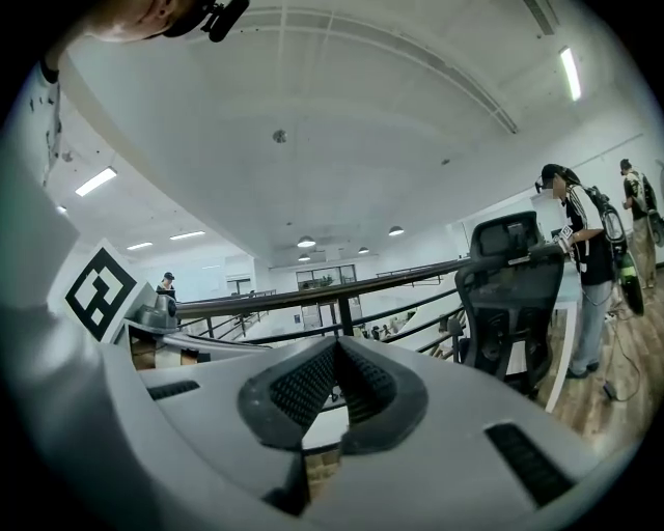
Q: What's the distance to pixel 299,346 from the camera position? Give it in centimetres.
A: 8.8 centimetres
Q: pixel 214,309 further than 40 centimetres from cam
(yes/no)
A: yes
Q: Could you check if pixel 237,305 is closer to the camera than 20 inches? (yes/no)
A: no
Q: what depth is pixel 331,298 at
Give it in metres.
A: 0.876 metres
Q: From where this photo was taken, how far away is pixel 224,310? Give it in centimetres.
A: 70.9 centimetres
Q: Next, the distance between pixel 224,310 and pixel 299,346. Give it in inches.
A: 34.7 inches
